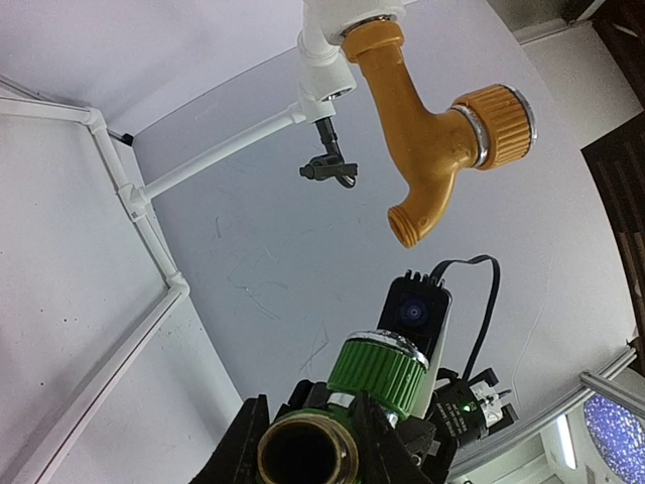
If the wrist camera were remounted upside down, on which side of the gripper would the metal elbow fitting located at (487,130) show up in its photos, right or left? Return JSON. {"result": "left"}
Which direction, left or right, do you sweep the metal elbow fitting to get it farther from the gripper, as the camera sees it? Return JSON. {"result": "right"}
